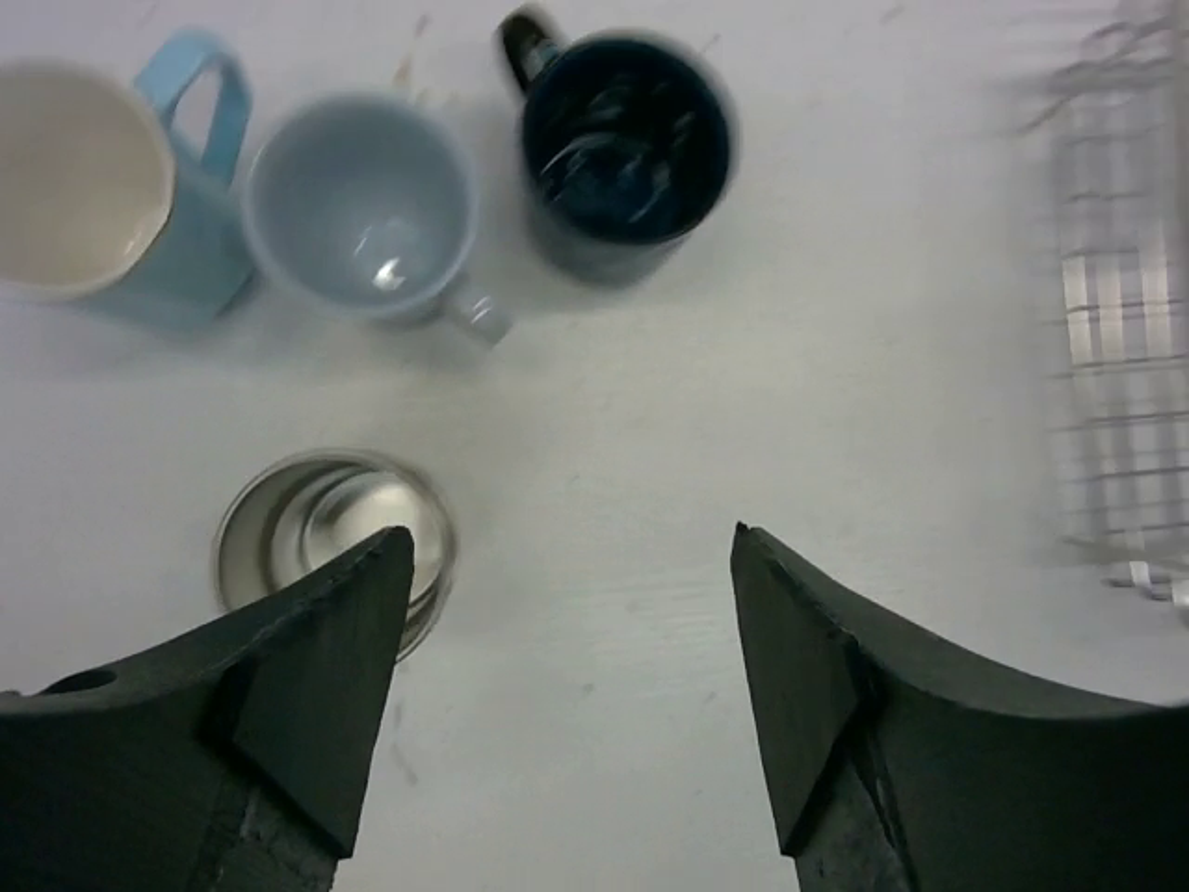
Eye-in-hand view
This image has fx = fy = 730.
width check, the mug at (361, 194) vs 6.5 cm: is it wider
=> Yes.
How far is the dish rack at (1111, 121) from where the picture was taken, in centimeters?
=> 41.0 cm.
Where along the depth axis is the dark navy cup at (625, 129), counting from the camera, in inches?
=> 13.9 in.
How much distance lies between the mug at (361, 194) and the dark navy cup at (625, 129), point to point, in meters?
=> 0.131 m.
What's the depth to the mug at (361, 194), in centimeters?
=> 30.8 cm.
